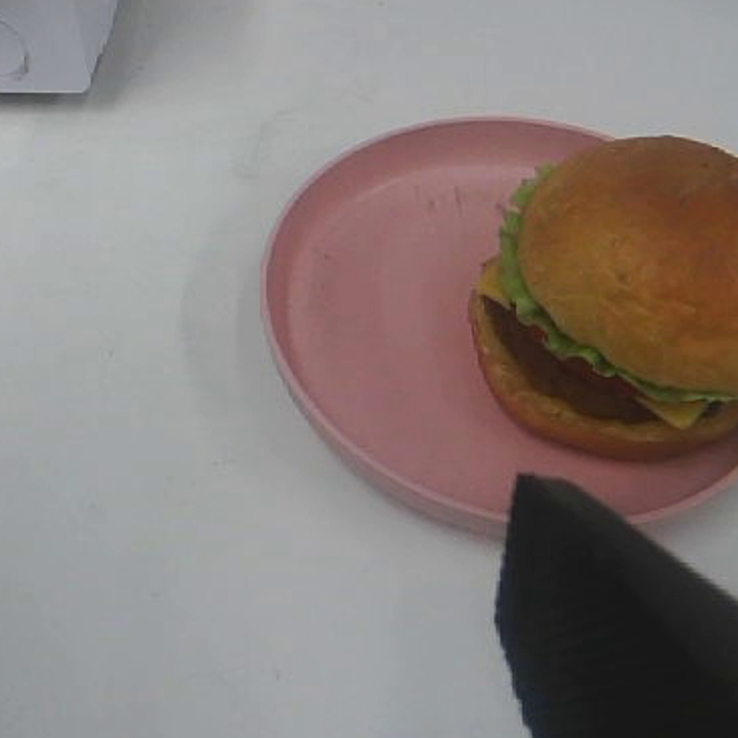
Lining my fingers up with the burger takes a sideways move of 14 centimeters to the right.
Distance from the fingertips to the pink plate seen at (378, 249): 35 centimeters.
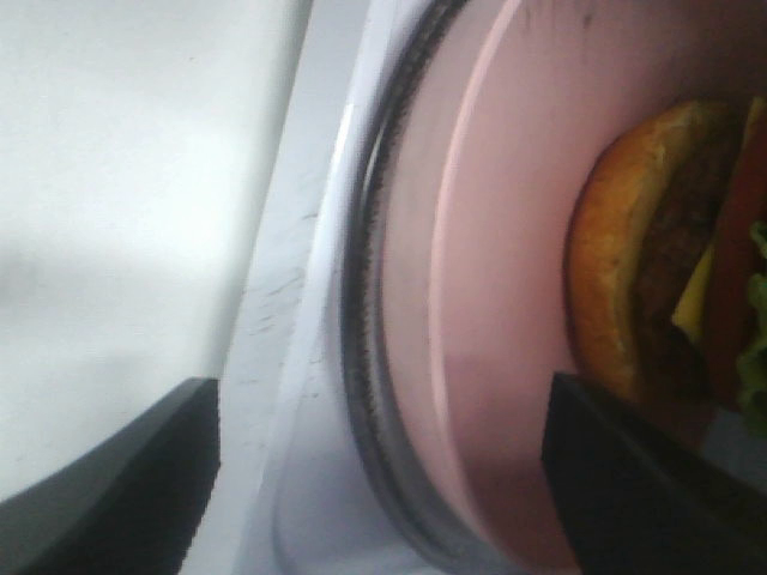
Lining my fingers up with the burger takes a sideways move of 9 centimeters to the right.
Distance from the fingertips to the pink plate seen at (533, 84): 11 centimeters.
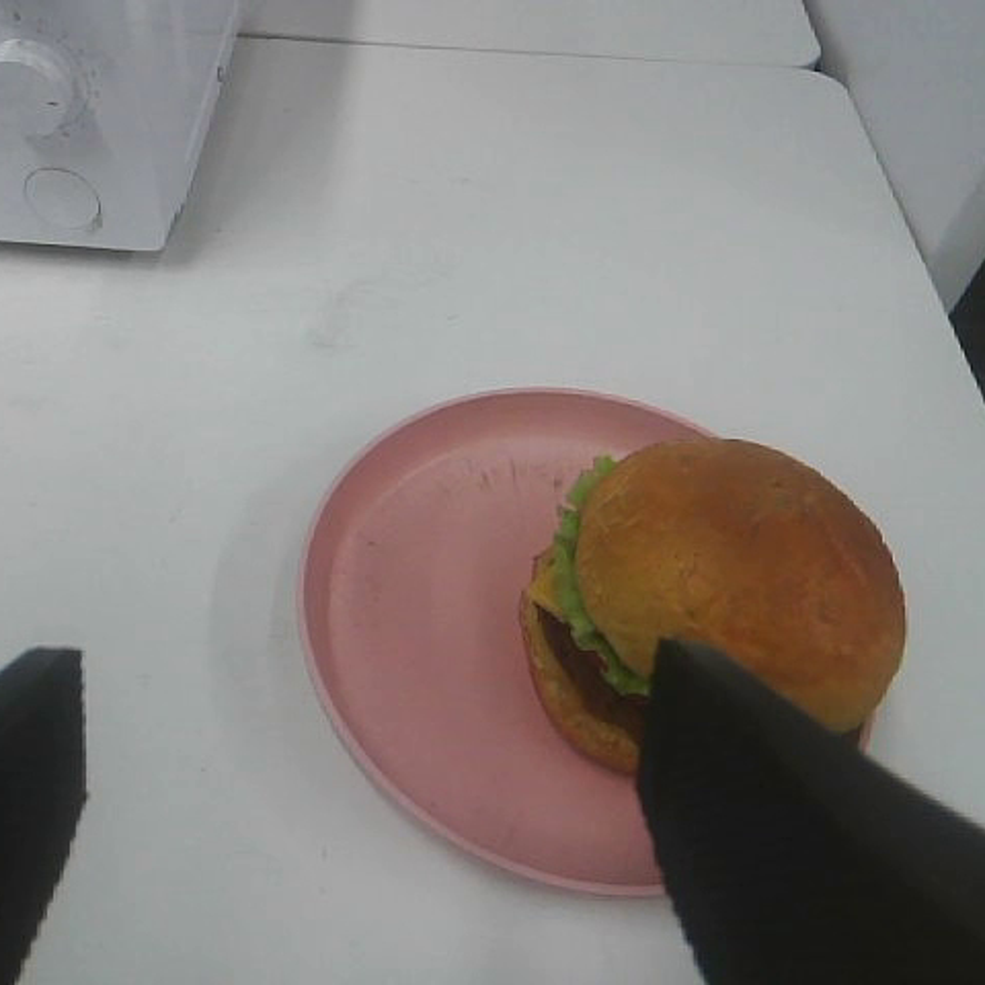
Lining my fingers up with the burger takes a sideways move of 11 centimeters to the right.
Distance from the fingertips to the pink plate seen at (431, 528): 31 centimeters.
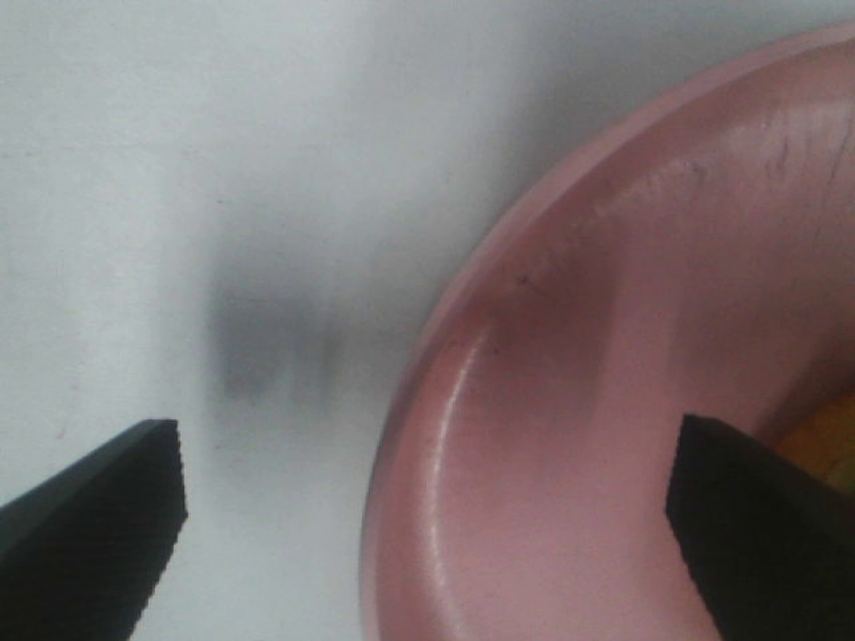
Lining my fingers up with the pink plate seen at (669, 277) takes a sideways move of 5 centimeters to the right.
